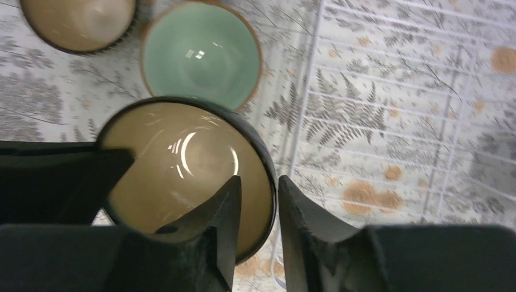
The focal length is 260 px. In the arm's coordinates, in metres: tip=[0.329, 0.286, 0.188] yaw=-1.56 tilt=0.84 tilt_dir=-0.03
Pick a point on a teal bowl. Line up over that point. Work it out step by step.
Teal bowl: pixel (201, 53)
Spot straight below the gripper: (258, 176)
Gap right in the image ≈ -0.062 m
Gap up in the image ≈ 0.128 m
Image right, in the arm's axes = (cos(yaw), sin(yaw)) = (cos(-1.56), sin(-1.56)) = (0.011, -1.000)
Image up, in the arm's axes = (-sin(yaw), cos(yaw)) = (1.000, 0.011)
Move = gap right × image right + gap up × image up = -0.062 × (0.011, -1.000) + 0.128 × (1.000, 0.011) = (0.127, 0.063) m
Goal = tip + move = (0.329, 0.286) + (0.127, 0.063) = (0.456, 0.349) m
Length of the move = √(0.127² + 0.063²) = 0.142 m
Lined up before moving (within 0.02 m)? 0.142 ≥ 0.02, so no
